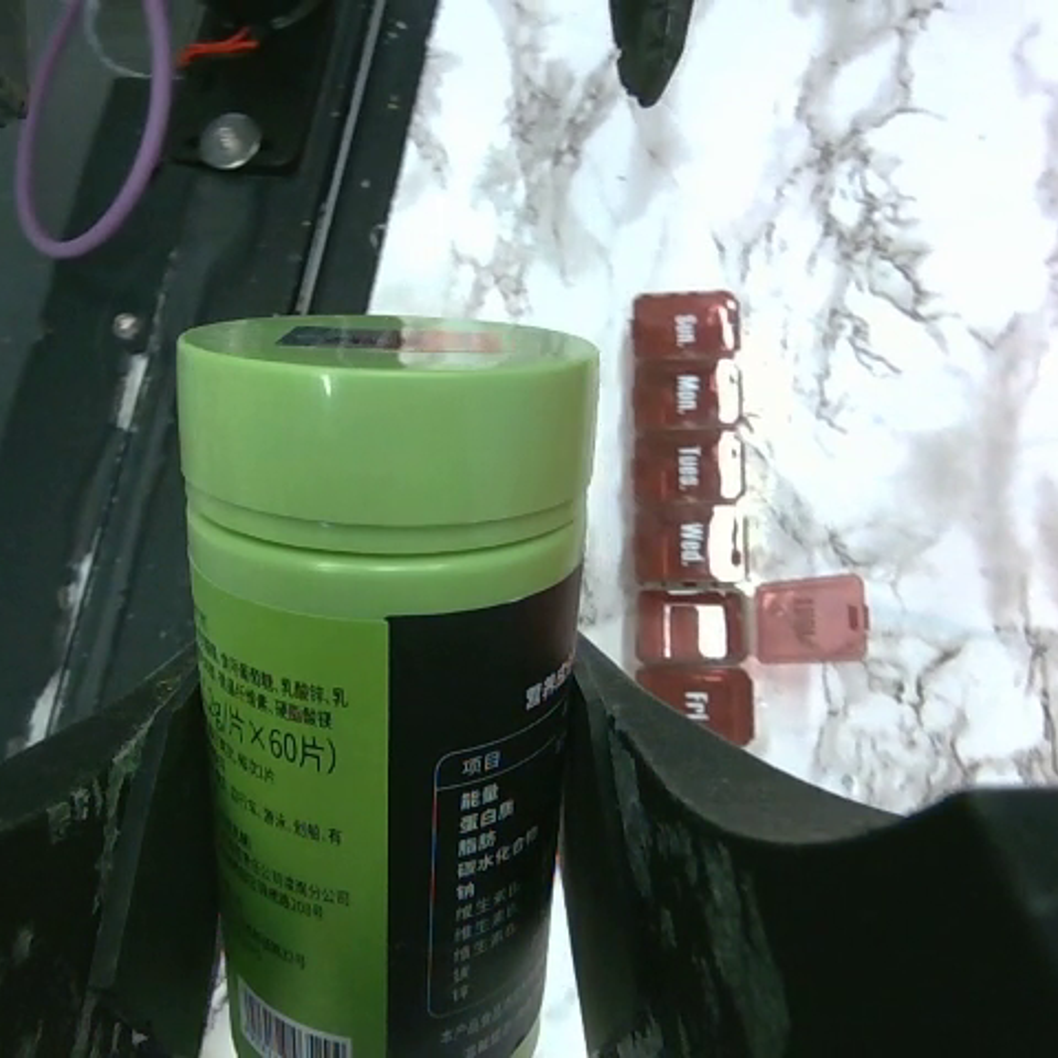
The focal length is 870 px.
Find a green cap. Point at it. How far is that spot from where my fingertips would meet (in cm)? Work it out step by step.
Where the fingertips would meet: pixel (393, 648), depth: about 14.9 cm
Green cap: pixel (375, 435), depth: about 8.0 cm
Forward = object depth - fingertip depth = 8.0 - 14.9 = -6.9 cm
Right of the fingertips: about 0.1 cm
Down from the fingertips: about -2.9 cm
Distance = sqrt(forward^2 + right^2 + down^2) = sqrt((-6.9)^2 + 0.1^2 + (-2.9)^2) = 7.5 cm
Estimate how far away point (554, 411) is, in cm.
8.7
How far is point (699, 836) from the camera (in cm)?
6.5
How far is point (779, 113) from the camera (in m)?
0.367
